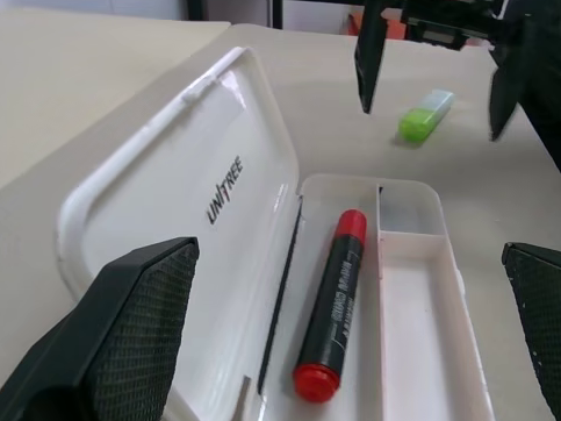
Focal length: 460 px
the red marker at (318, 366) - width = 1.7 centimeters
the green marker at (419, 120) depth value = 39.7 centimeters
